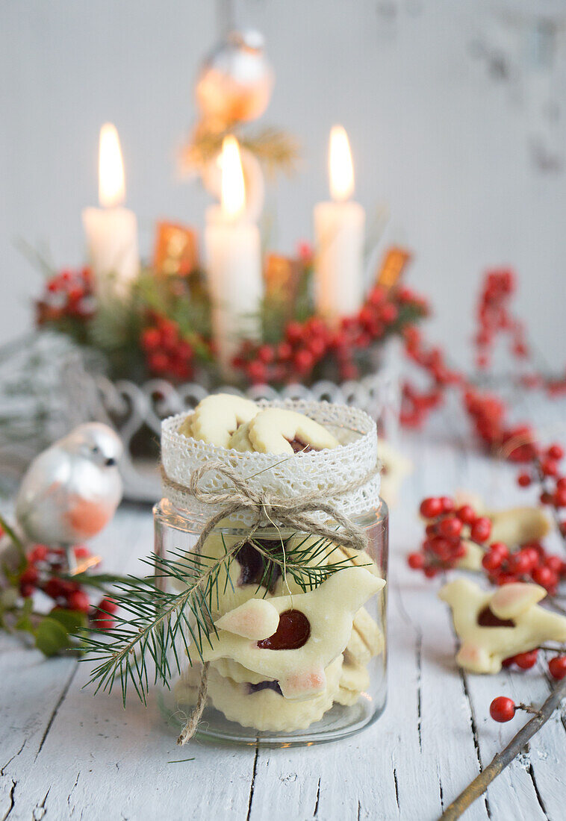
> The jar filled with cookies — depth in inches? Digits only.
17.2
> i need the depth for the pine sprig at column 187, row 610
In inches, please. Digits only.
17.8
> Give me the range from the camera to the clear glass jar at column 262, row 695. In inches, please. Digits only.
17.2
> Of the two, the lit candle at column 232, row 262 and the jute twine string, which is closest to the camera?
jute twine string
